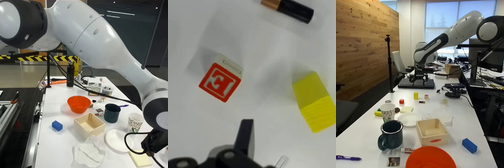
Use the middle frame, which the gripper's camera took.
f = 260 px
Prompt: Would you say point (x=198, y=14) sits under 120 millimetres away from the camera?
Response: no

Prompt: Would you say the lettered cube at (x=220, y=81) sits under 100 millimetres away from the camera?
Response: no

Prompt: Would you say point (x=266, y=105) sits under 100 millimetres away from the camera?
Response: no

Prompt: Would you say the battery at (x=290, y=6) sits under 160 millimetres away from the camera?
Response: no

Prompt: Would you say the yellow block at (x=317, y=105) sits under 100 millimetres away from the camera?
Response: no

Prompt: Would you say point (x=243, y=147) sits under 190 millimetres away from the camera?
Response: yes

